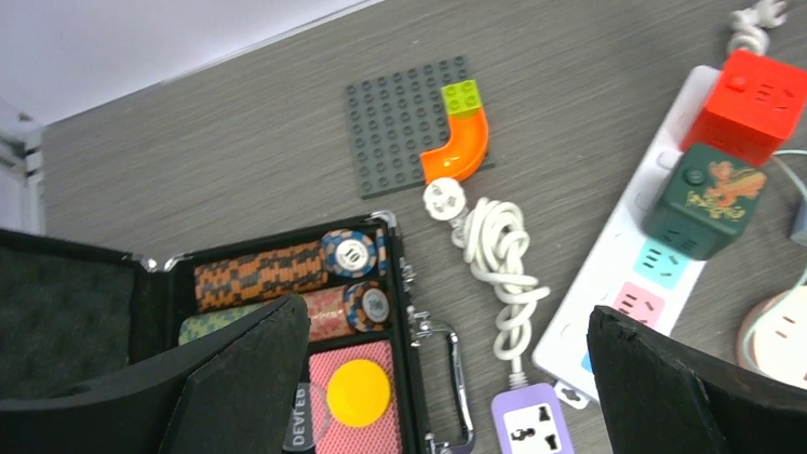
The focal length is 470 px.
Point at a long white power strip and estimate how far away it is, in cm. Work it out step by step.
Pixel: (637, 278)
Edges: (609, 218), (702, 270)
Span in pixels = sqrt((702 - 609)**2 + (270 - 218)**2) = 107 px
Physical span ~ 7.9 cm
Distance = focal length * physical span / span in pixels = 470 * 7.9 / 107 = 34.7 cm
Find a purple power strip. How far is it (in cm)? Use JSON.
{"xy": [536, 443], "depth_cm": 32.7}
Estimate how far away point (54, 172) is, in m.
0.50
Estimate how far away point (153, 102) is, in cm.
51.0
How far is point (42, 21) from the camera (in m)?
0.44
